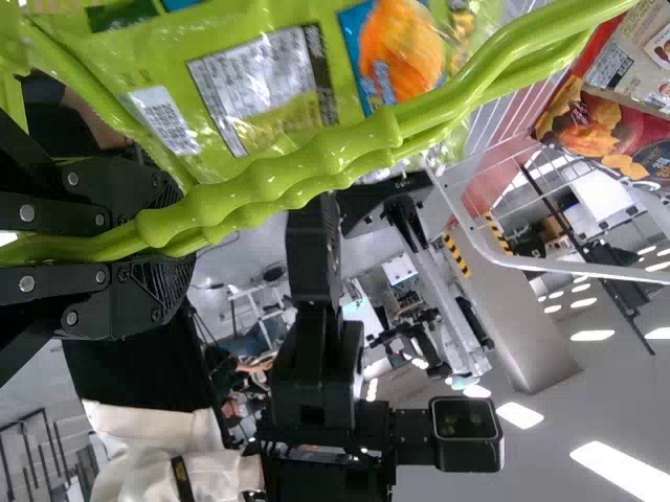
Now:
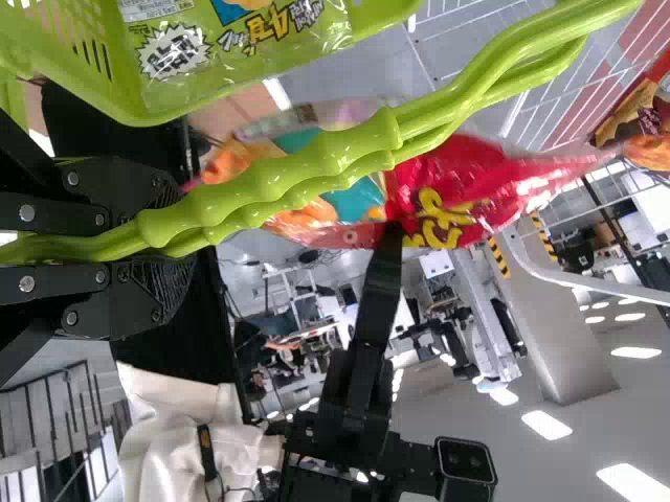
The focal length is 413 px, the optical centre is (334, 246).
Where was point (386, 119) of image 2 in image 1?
moved
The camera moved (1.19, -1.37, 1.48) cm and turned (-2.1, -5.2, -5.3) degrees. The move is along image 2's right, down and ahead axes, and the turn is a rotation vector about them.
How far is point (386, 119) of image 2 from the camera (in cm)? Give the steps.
In image 1: it moved, so can't triangulate
Depth by eye: about 13.0 cm
